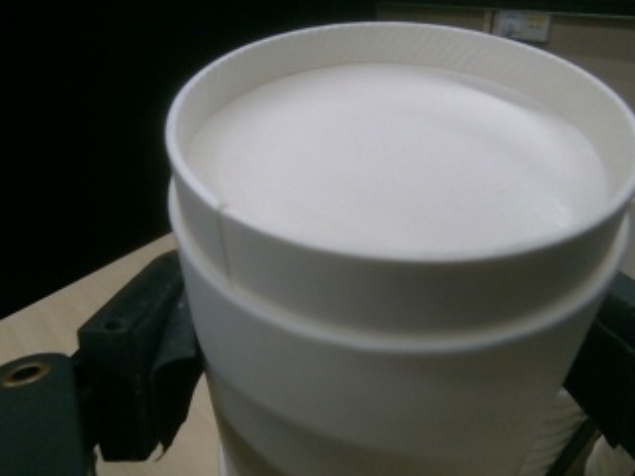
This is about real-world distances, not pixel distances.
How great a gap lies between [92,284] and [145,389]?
1.598 feet

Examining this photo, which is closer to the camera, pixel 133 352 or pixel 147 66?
pixel 133 352

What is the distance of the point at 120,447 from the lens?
0.229ft

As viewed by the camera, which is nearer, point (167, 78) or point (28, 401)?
point (28, 401)

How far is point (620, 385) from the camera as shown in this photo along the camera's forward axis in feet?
0.225

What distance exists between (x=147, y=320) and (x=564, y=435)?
235 millimetres

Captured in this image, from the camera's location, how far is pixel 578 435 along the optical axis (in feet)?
0.729

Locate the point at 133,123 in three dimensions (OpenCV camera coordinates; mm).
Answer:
(-367, -228, 871)

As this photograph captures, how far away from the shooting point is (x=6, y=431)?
0.053 metres

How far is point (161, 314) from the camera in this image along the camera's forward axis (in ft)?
0.239

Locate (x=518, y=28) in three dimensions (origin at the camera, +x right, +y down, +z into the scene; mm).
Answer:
(675, -703, 1418)

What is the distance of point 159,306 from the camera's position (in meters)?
0.073

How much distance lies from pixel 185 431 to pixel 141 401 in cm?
30.9

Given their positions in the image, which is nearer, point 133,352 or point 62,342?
point 133,352

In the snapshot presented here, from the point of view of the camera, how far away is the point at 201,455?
323 millimetres

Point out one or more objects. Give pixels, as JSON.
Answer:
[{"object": "cup", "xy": [397, 217]}]

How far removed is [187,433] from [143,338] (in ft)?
1.024

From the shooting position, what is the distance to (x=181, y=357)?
0.227ft
